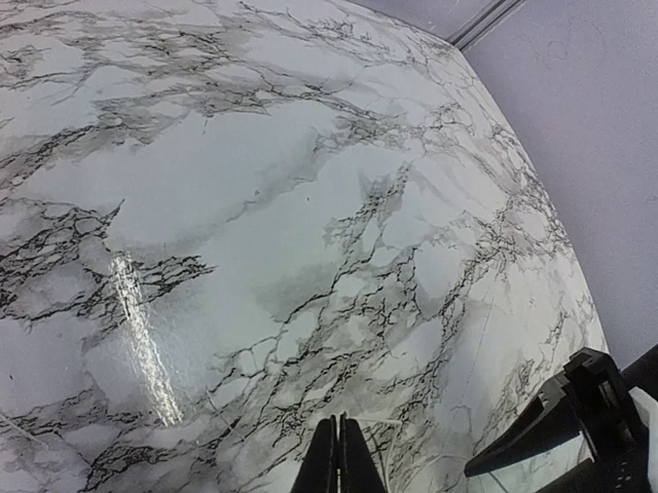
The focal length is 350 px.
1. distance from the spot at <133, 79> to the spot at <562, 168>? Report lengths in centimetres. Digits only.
62.4
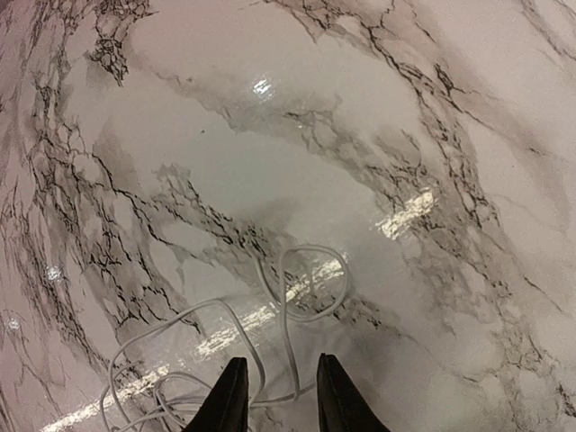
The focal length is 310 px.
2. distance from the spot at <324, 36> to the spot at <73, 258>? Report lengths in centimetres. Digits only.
18.4
